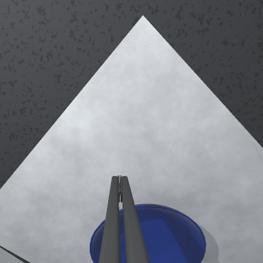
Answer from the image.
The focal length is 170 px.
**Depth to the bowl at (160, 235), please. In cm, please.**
About 29.4 cm

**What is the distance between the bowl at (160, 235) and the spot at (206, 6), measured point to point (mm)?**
About 327 mm

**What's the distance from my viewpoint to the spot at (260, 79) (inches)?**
About 8.7 in

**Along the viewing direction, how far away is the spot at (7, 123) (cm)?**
About 21.5 cm

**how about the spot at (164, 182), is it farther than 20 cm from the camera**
Yes

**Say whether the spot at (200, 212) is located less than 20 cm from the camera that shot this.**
No

